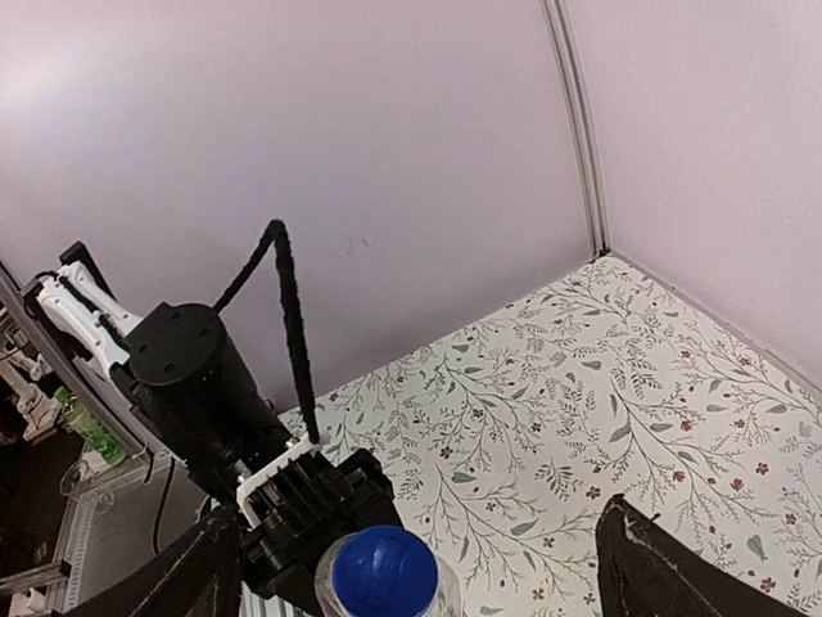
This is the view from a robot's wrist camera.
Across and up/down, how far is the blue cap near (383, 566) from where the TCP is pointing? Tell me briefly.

It needs 0.9 centimeters to the left and 2.1 centimeters down.

